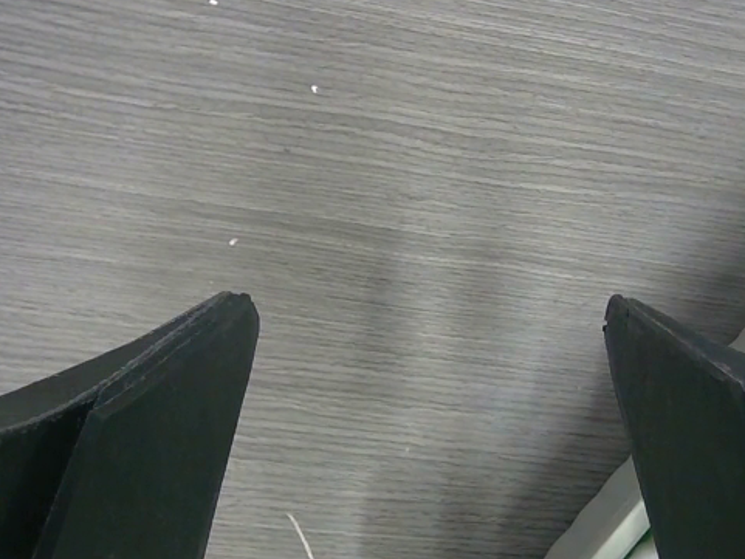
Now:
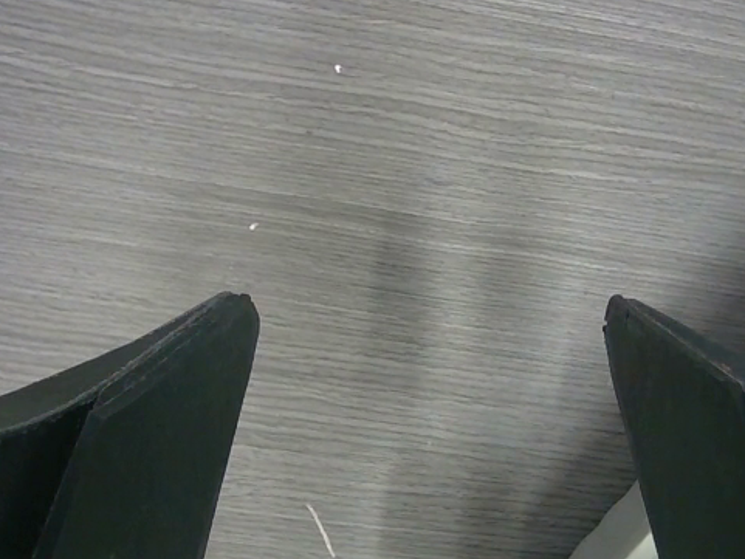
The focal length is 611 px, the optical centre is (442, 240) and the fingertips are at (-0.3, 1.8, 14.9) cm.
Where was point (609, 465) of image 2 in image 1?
[581, 467]
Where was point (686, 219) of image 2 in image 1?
[649, 229]
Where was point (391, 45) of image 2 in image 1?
[365, 67]
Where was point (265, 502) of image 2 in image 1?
[246, 512]
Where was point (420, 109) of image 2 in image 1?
[394, 127]
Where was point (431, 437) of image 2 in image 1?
[409, 444]
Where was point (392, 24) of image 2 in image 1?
[366, 46]
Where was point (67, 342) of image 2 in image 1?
[48, 359]
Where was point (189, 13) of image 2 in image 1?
[169, 36]
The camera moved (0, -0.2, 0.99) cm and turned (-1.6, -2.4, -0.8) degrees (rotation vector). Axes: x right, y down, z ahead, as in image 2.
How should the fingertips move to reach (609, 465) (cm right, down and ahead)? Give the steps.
In image 1: (581, 467)
Lens distortion: small
Without the rotation = (581, 467) rotated by (1.6, 2.4, 0.8) degrees = (604, 452)
Disparity in y = 452 - 465 = -13 px
Pixels from centre = 452 - 240 = 212 px
Depth = (focal length × move down - pixels from centre × move ahead) / disparity = (611 × (-0.2) - 212 × 0.99) / (-13) = (-122.2 - 209.88) / (-13) = -332.08 / (-13) = 25.5 cm
Right of the camera = (x - centre x) × depth / focal length = (609 - 442) × 25.5 / 611 = 7.0 cm
Down from the camera = (y - centre y) × depth / focal length = (465 - 240) × 25.5 / 611 = 9.4 cm
Offset = (right, down, depth) - fingertips = (7.0, 9.4, 25.5) - (-0.3, 1.8, 14.9) = (7.3, 7.6, 10.6) cm
Between the fingers? no
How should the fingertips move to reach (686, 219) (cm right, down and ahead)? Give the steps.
In image 1: (649, 229)
Lens distortion: small
Without the rotation = (649, 229) rotated by (1.6, 2.4, 0.8) degrees = (678, 215)
Disparity in x = 678 - 686 = -8 px, too small to triangulate
Depth by eye ≈ 25.8 cm
Right of the camera = (x - centre x) × depth / focal length = (686 - 442) × 25.8 / 611 = 10.3 cm
Down from the camera = (y - centre y) × depth / focal length = (219 - 240) × 25.8 / 611 = -0.9 cm
Offset = (right, down, depth) - fingertips = (10.3, -0.9, 25.8) - (-0.3, 1.8, 14.9) = (10.6, -2.7, 10.9) cm
Between the fingers? no
